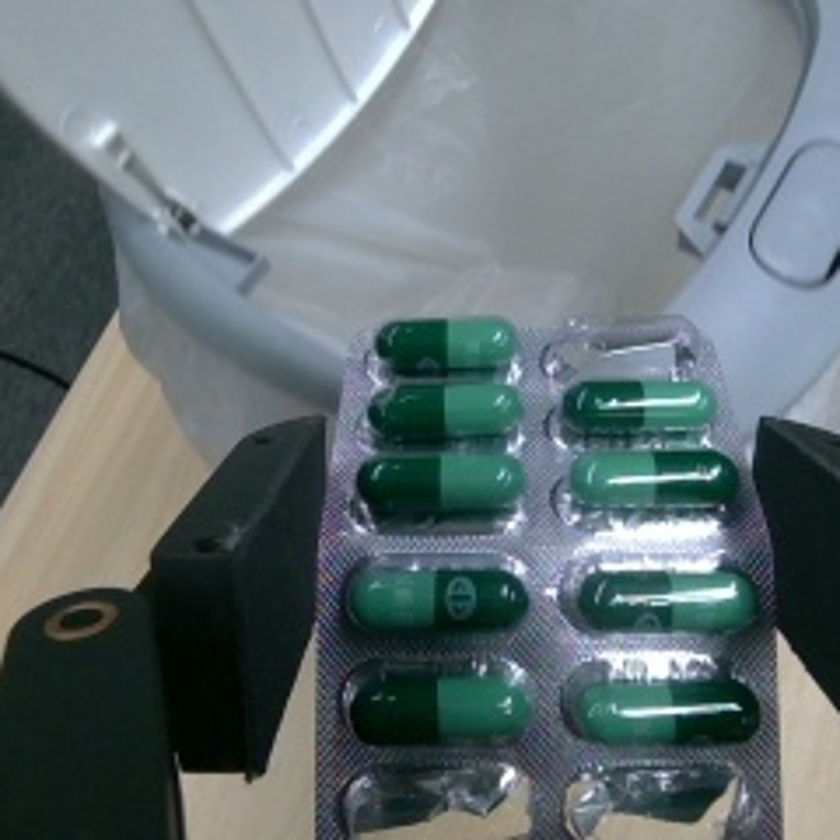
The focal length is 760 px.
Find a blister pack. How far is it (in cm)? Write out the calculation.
Location: (547, 596)
Opposite edges: (320, 579), (771, 579)
Span in the image = 771 - 320 = 451 px
Real span: about 5.2 cm
Distance = focal length * real span / span in the image = 760 * 5.2 / 451 = 8.8 cm
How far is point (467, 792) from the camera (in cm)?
7.6
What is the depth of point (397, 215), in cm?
28.5
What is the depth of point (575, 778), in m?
0.077
